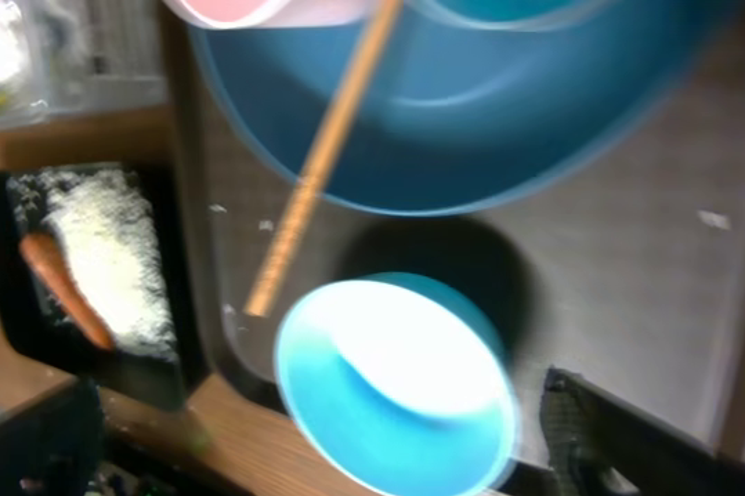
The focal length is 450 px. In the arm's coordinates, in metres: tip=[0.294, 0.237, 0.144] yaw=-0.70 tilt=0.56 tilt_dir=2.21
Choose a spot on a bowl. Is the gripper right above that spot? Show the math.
Bowl: at (391, 380)
Going straight down, the gripper lands at: (475, 240)
Offset right in the picture ~ -0.037 m
Offset up in the picture ~ -0.093 m
Picture right, in the arm's axes = (cos(yaw), sin(yaw)) = (cos(-0.70), sin(-0.70)) = (0.765, -0.644)
Picture up, in the arm's axes = (-sin(yaw), cos(yaw)) = (0.644, 0.765)
Move = offset right * picture right + offset up * picture up = -0.037 * (0.765, -0.644) + (-0.093) * (0.644, 0.765) = (-0.088, -0.047) m
Target = tip + move = (0.294, 0.237) + (-0.088, -0.047) = (0.206, 0.190) m
Length of the move = sqrt((-0.088)**2 + (-0.047)**2) = 0.100 m
Lined up (within 0.02 m)? 0.100 >= 0.02, so no
